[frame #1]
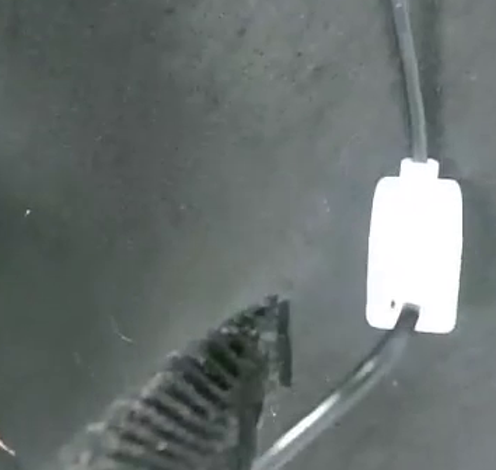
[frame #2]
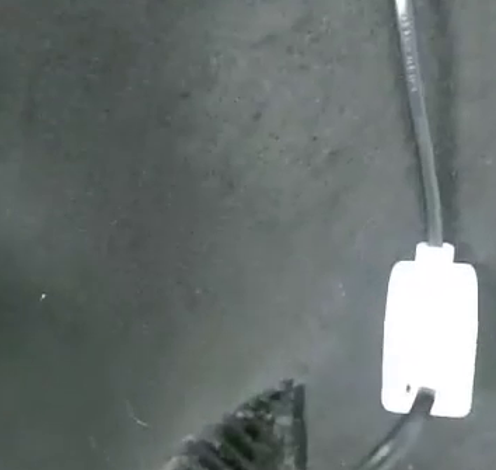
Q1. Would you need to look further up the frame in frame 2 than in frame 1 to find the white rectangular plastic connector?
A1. no

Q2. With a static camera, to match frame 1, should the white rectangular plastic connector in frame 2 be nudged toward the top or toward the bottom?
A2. toward the top

